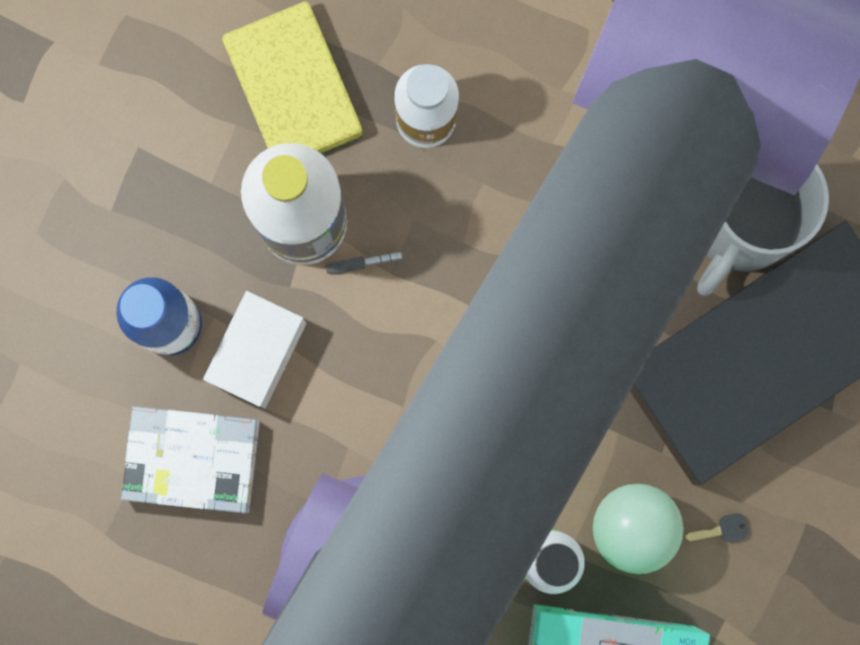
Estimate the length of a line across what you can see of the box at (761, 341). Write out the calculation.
Actual span ≈ 10.4 cm
Endpoints: (731, 295), (808, 412)
Span in pixels = √((808 - 731)² + (412 - 295)²) = 140 px
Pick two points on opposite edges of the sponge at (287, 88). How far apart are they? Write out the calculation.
Actual span ≈ 7.1 cm
Endpoints: (250, 104), (335, 68)
Span in pixels = √((335 - 250)² + (104 - 68)²) = 92 px
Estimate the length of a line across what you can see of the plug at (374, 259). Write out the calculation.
Actual span ≈ 5.9 cm
Endpoints: (326, 269), (401, 255)
Span in pixels = √((401 - 326)² + (269 - 255)²) = 76 px
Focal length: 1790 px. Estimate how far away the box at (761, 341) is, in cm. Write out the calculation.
Depth = focal length · actual span / span in pixels = 1790 · 10.4 / 140 = 133.0 cm
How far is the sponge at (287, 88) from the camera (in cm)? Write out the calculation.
Depth = focal length · actual span / span in pixels = 1790 · 7.1 / 92 = 138.1 cm
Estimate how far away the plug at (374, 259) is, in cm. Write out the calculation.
Depth = focal length · actual span / span in pixels = 1790 · 5.9 / 76 = 139.0 cm
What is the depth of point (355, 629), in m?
0.713
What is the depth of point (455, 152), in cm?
139.3
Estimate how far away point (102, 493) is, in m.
1.367
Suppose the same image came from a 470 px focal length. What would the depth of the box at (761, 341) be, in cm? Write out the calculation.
Depth = focal length · actual span / span in pixels = 470 · 10.4 / 140 = 34.9 cm
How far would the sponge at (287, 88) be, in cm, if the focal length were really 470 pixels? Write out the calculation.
Depth = focal length · actual span / span in pixels = 470 · 7.1 / 92 = 36.3 cm
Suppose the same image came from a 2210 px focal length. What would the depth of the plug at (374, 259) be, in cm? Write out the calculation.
Depth = focal length · actual span / span in pixels = 2210 · 5.9 / 76 = 171.6 cm
